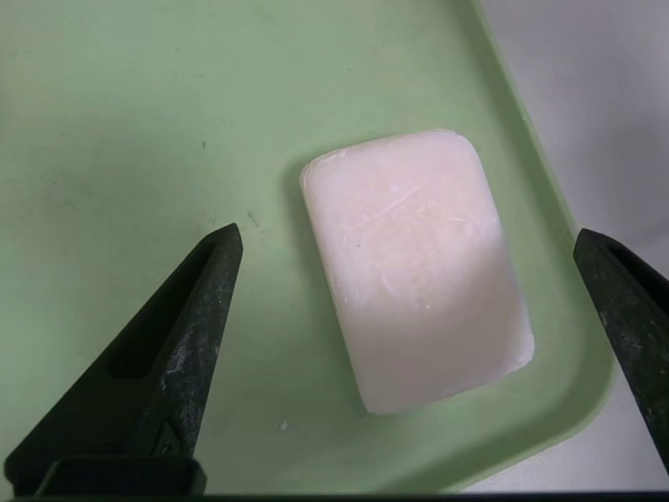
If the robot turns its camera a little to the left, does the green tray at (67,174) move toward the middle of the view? yes
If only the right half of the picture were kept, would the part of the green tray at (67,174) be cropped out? yes
